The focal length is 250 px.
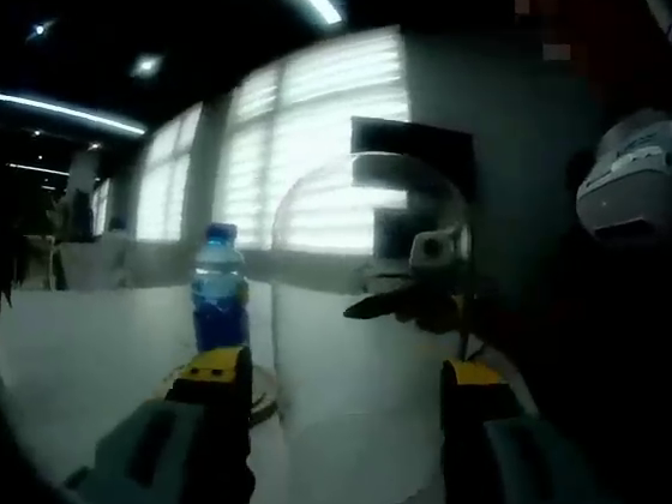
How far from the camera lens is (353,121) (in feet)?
3.412

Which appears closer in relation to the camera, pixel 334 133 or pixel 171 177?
pixel 334 133

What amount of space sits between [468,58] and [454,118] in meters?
0.540

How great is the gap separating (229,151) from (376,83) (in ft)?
4.785

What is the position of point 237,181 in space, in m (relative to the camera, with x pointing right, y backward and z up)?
(-0.880, -2.064, 0.611)

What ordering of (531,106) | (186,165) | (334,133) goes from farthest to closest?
(186,165) > (334,133) > (531,106)

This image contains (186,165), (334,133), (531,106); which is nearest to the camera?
(531,106)

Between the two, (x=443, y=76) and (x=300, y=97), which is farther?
(x=300, y=97)

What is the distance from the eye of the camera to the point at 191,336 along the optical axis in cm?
44.9

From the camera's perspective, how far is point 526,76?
3.118 feet

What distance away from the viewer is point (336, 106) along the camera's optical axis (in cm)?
166.6

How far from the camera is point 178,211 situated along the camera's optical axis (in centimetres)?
247.3

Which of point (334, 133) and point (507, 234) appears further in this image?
point (334, 133)

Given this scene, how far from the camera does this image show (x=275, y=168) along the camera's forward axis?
1880 millimetres

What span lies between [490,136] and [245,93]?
227.9 cm

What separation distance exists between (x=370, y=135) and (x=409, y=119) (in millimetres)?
553

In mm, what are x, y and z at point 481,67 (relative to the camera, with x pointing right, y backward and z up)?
(918, -1104, 1186)

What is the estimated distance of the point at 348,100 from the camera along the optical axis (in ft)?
5.324

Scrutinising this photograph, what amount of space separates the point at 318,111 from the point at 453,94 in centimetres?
100.0

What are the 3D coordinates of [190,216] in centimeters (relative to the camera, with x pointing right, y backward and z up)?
(-155.6, -236.5, 36.4)

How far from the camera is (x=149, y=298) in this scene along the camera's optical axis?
68.7cm

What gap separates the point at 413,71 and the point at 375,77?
30.3 cm

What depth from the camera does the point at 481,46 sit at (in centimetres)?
108.4
